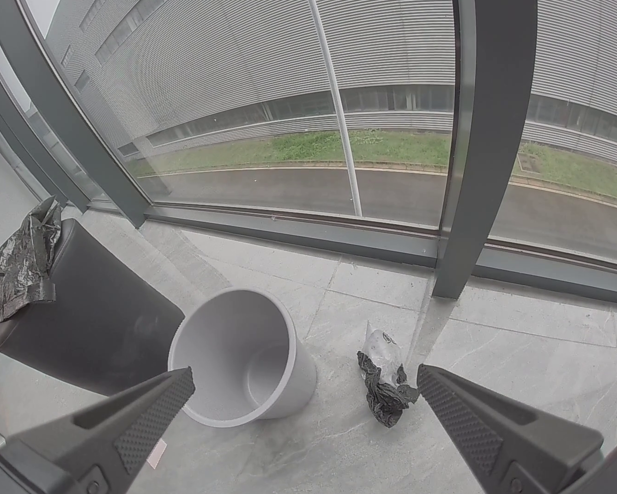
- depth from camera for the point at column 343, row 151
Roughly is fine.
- The depth at the point at column 343, row 151 is 51 centimetres.
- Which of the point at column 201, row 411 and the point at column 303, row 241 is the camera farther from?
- Between the point at column 201, row 411 and the point at column 303, row 241, the object deeper in the scene is the point at column 303, row 241.
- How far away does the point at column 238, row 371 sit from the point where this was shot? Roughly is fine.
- The point at column 238, row 371 is at a depth of 50 centimetres.
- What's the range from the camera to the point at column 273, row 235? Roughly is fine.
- The range from the camera to the point at column 273, row 235 is 76 centimetres.
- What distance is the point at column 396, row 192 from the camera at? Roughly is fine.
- The depth of the point at column 396, row 192 is 54 centimetres.
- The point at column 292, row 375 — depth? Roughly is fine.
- The depth of the point at column 292, row 375 is 29 centimetres.
